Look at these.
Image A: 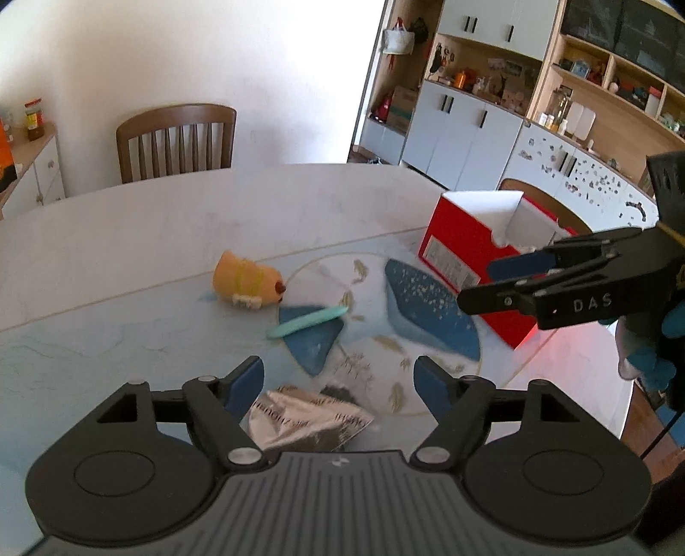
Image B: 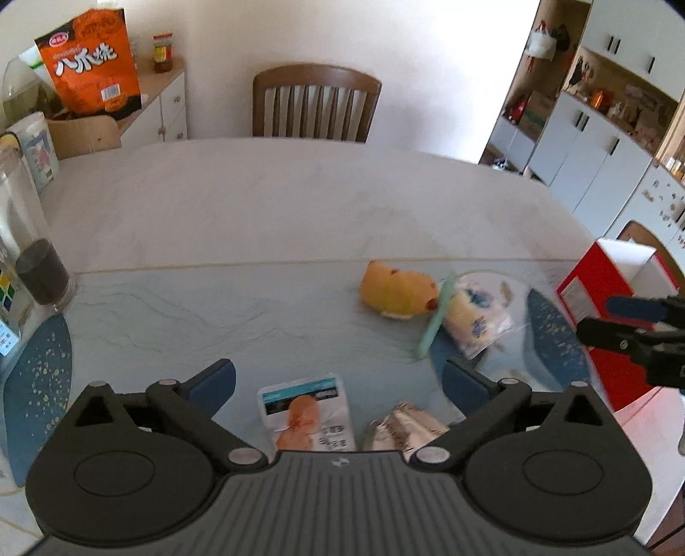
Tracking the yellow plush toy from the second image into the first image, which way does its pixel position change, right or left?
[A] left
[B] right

A

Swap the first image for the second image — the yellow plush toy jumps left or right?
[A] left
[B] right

B

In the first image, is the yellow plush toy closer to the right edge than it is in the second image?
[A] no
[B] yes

A

